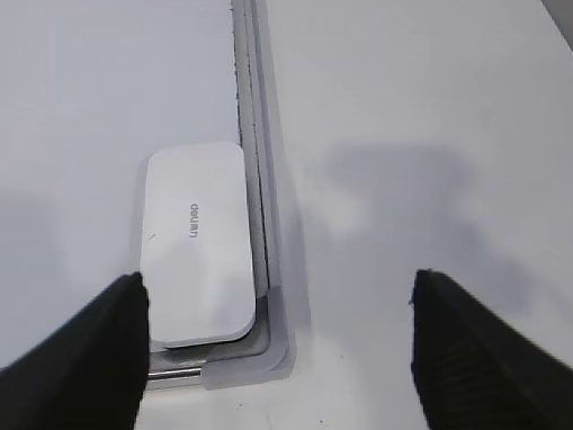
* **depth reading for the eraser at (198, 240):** 312 millimetres.
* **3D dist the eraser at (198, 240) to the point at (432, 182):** 167 millimetres.
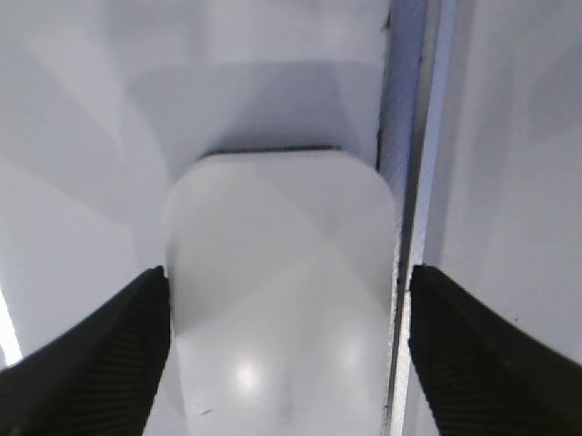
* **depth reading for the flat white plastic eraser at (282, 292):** 127 millimetres.
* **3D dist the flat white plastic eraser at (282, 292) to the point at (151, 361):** 39 millimetres.
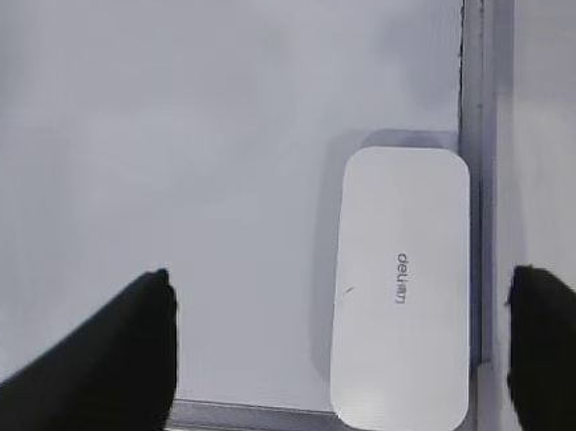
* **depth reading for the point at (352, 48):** 367 millimetres.
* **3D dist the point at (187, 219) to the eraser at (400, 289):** 126 millimetres.
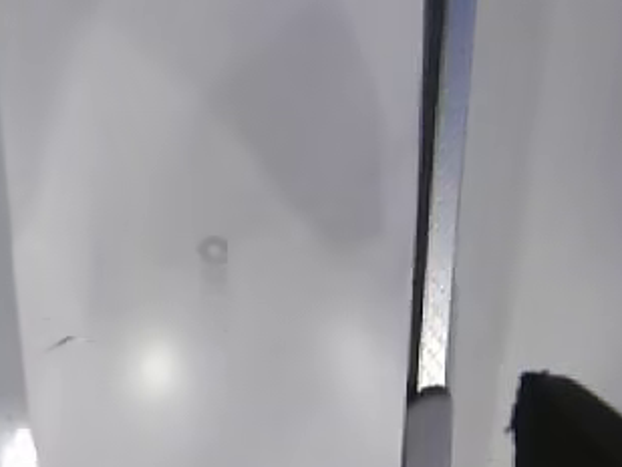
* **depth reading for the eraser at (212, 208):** 151 millimetres.
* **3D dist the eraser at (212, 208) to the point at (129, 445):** 44 millimetres.
